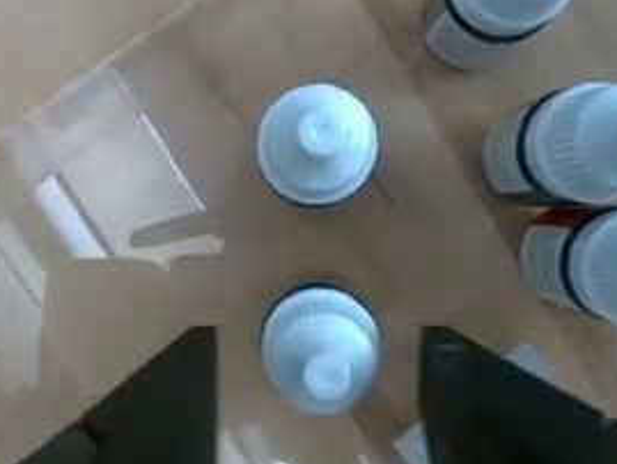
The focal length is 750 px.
The distance between the lens and point column 283, row 134 is 0.104 metres.
The direct distance between point column 278, row 60 and point column 102, row 428 works out to 0.092 metres.
Measured from the camera, point column 278, row 60 is 0.146 metres away.
